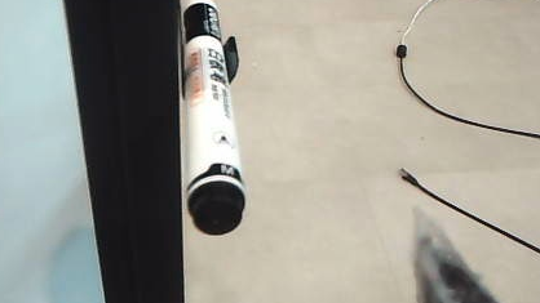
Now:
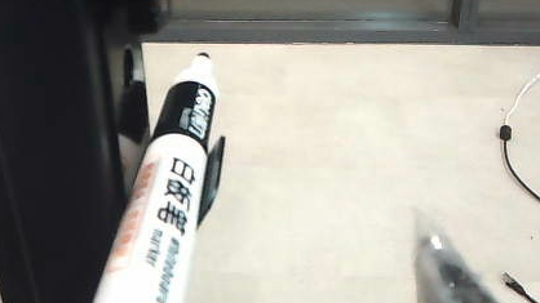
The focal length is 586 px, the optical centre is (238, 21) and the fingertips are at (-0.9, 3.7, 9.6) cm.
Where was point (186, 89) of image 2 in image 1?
[199, 8]
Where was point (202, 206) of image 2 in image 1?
[229, 75]
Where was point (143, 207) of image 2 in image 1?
[200, 74]
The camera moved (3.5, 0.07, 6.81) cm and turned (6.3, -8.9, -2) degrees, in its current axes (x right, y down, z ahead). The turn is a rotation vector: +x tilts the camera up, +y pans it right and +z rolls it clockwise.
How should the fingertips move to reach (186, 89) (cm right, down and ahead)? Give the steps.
Same point in image 1: (199, 8)
Lens distortion: small
Corrected for the turn = (199, 8) rotated by (-6.3, 8.9, 2) degrees = (290, 73)
Disparity in x = 290 - 186 = 104 px
Pixels from centre = 290 - 238 = 52 px
Depth = (focal length * move right - pixels from centre * move ahead) / disparity = (586 * 3.5 - 52 * 6.81) / 104 = (2051 - 354.12) / 104 = 1696.88 / 104 = 16.3 cm
Right of the camera = (x - centre x) * depth / focal length = (186 - 238) * 16.3 / 586 = -1.4 cm
Down from the camera = (y - centre y) * depth / focal length = (89 - 21) * 16.3 / 586 = 1.9 cm
From the fingertips = (right, down, depth) - fingertips = (-1.4, 1.9, 16.3) - (-0.9, 3.7, 9.6) = (-0.5, -1.8, 6.7) cm
Is that point where the fingertips would close? no
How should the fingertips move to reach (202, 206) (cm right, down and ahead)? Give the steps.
Same point in image 1: (229, 75)
Lens distortion: small
Corrected for the turn = (229, 75) rotated by (-6.3, 8.9, 2) degrees = (318, 143)
Disparity in x = 318 - 202 = 116 px
Pixels from centre = 318 - 238 = 80 px
Depth = (focal length * move right - pixels from centre * move ahead) / disparity = (586 * 3.5 - 80 * 6.81) / 116 = (2051 - 544.8) / 116 = 1506.2 / 116 = 13.0 cm
Right of the camera = (x - centre x) * depth / focal length = (202 - 238) * 13.0 / 586 = -0.8 cm
Down from the camera = (y - centre y) * depth / focal length = (206 - 21) * 13.0 / 586 = 4.1 cm
From the fingertips = (right, down, depth) - fingertips = (-0.8, 4.1, 13.0) - (-0.9, 3.7, 9.6) = (0.1, 0.4, 3.4) cm
Is that point where the fingertips would close? no
